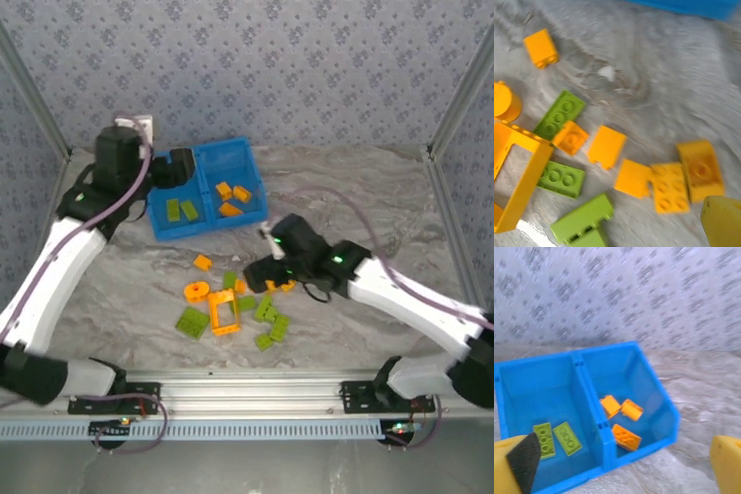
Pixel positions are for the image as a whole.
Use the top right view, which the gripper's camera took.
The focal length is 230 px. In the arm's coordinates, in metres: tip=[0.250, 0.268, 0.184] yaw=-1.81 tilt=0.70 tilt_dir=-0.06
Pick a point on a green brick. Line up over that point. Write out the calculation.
Green brick: at (586, 221)
Going straight down, the gripper lands at: (610, 190)
Gap right in the image ≈ -0.023 m
Gap up in the image ≈ -0.027 m
Image right, in the arm's axes = (cos(yaw), sin(yaw)) = (cos(-1.81), sin(-1.81)) = (-0.237, -0.972)
Image up, in the arm's axes = (-sin(yaw), cos(yaw)) = (0.972, -0.237)
Move = gap right * image right + gap up * image up = -0.023 * (-0.237, -0.972) + (-0.027) * (0.972, -0.237) = (-0.021, 0.029) m
Target = tip + move = (0.250, 0.268) + (-0.021, 0.029) = (0.229, 0.297) m
Distance to move = sqrt((-0.021)^2 + 0.029^2) = 0.036 m
Lined up to begin with (within 0.02 m)? 0.036 >= 0.02, so no
